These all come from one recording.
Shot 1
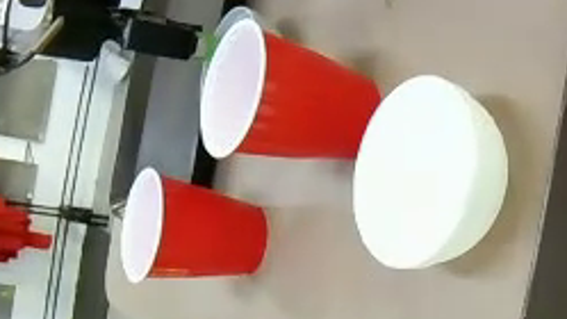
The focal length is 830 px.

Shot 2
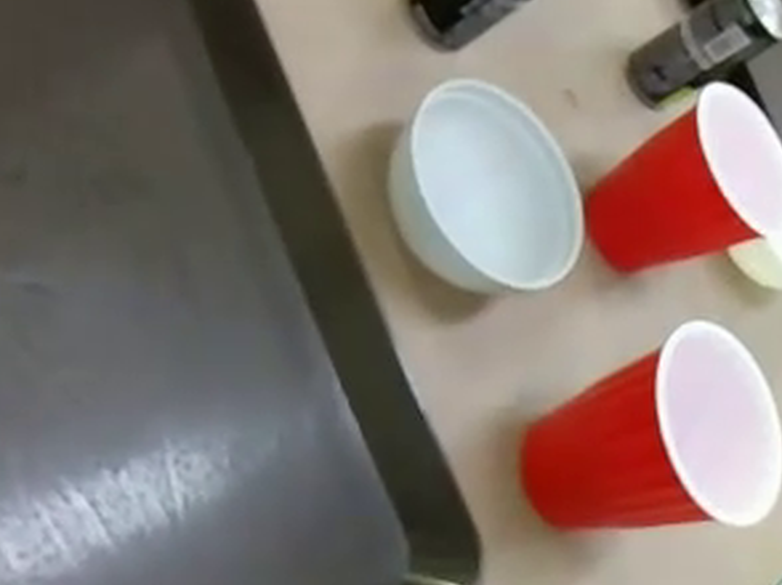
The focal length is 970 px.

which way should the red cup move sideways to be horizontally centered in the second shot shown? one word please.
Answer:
left
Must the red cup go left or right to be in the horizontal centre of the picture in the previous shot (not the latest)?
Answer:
right
